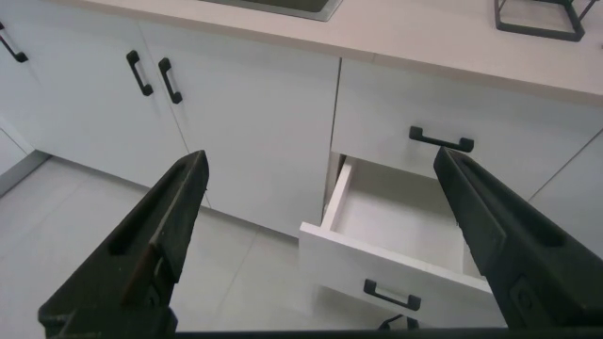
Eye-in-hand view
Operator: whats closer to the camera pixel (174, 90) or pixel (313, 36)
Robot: Pixel (313, 36).
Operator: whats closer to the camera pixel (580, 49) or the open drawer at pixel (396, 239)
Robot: Pixel (580, 49).
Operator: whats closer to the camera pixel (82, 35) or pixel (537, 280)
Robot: Pixel (537, 280).
